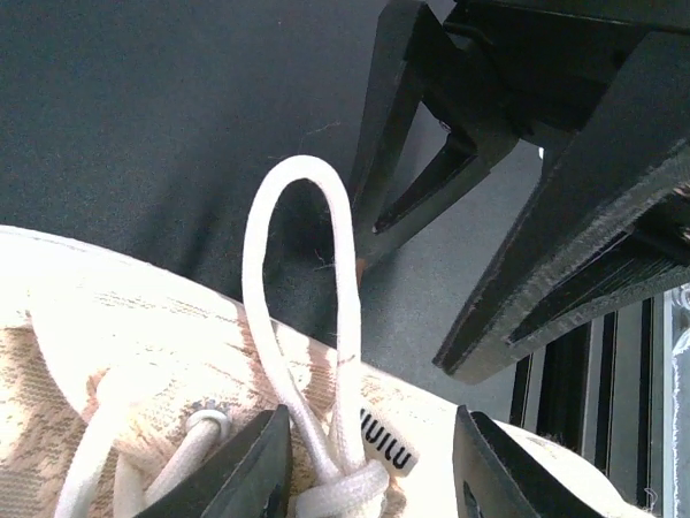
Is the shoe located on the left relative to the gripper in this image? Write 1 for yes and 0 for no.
1
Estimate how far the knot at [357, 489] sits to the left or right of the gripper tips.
Left: 0.1 inches
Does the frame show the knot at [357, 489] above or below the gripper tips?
Below
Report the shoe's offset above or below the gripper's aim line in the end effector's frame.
Up: 0.7 inches
